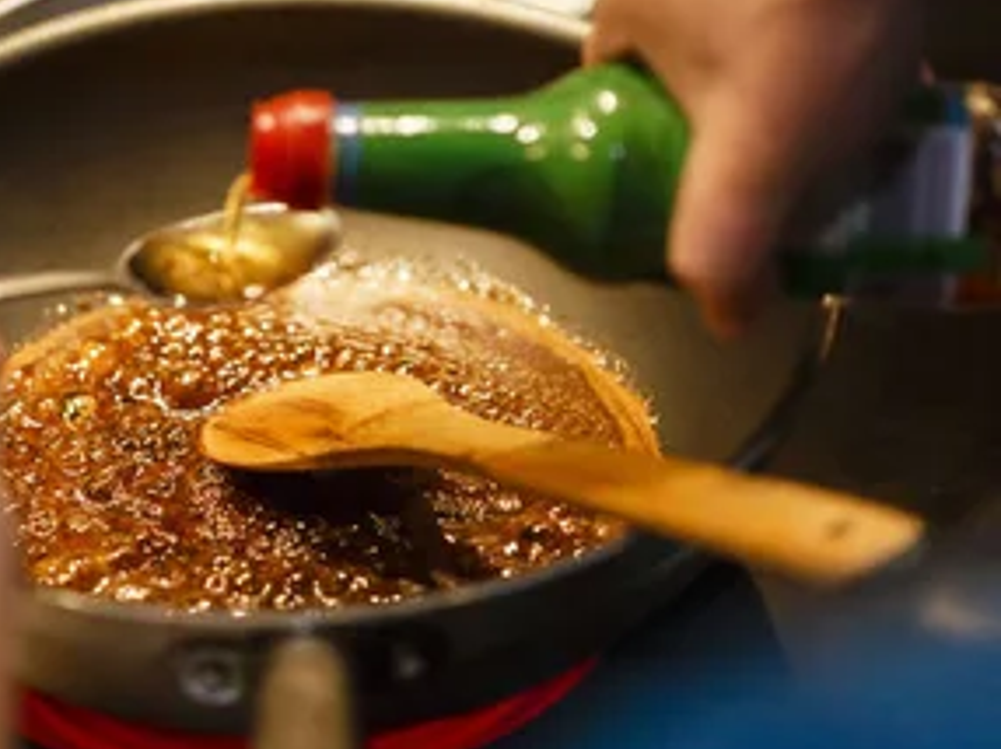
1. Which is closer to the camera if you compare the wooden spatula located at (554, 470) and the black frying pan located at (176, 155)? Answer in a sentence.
The closer one is the wooden spatula.
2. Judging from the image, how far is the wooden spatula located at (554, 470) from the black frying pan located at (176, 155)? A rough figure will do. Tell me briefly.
roughly 9 inches
